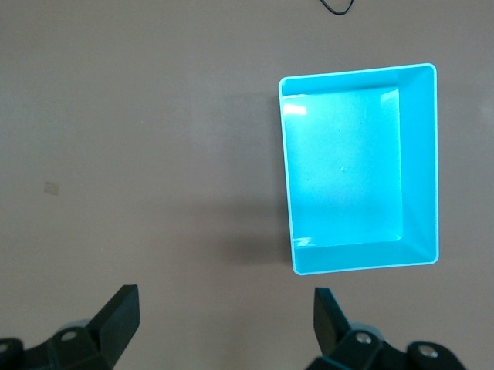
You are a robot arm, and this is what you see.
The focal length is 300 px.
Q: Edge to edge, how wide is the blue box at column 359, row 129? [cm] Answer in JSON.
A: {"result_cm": 25.3}
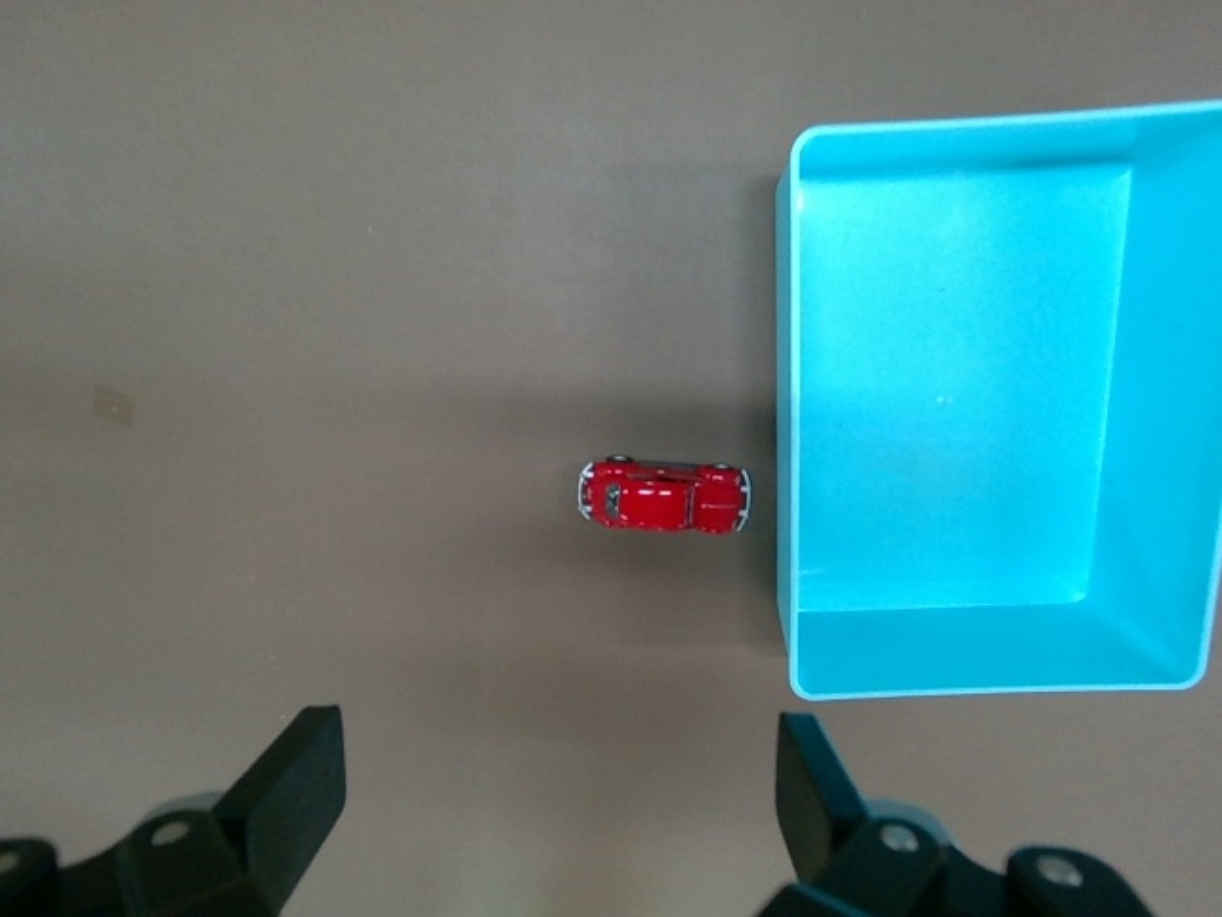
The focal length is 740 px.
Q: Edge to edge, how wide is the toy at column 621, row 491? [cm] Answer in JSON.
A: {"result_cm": 4.7}
